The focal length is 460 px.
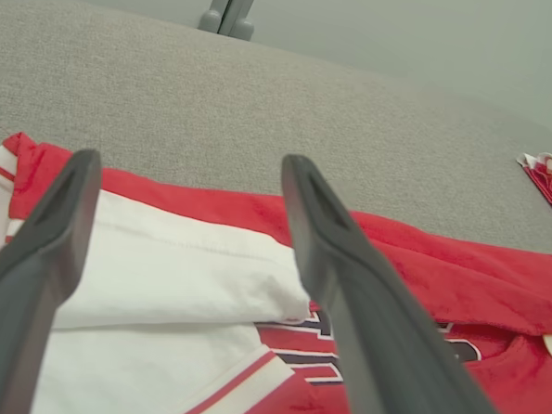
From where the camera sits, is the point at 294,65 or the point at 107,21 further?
the point at 294,65

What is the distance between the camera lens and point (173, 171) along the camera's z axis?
0.996ft

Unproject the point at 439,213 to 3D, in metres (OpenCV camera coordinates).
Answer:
(0.133, 0.004, 0.414)

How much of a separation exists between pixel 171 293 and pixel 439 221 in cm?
26.0

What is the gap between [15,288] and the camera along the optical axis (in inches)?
2.61

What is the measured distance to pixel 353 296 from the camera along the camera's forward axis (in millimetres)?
78

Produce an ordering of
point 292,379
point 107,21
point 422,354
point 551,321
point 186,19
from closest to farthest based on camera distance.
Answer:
point 422,354
point 292,379
point 551,321
point 107,21
point 186,19

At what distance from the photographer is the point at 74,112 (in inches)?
11.60

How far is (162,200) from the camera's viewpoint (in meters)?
0.256

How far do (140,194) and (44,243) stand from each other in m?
0.178

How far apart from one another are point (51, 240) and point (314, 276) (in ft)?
0.158

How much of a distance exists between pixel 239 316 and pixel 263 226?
68mm

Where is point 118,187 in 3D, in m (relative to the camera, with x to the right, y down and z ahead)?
(-0.086, -0.010, 0.241)

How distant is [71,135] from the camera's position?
282 mm

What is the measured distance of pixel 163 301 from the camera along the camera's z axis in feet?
0.722

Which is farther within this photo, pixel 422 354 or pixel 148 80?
pixel 148 80

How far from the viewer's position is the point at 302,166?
0.101 m

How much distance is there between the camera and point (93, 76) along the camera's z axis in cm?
33.0

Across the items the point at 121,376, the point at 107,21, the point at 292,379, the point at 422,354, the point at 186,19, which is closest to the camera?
the point at 422,354

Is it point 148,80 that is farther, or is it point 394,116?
point 394,116

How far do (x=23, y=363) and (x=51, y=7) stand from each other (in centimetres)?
42.5

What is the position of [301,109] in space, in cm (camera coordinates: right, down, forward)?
(2.4, -9.3, 43.2)

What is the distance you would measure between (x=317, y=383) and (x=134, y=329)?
0.098m
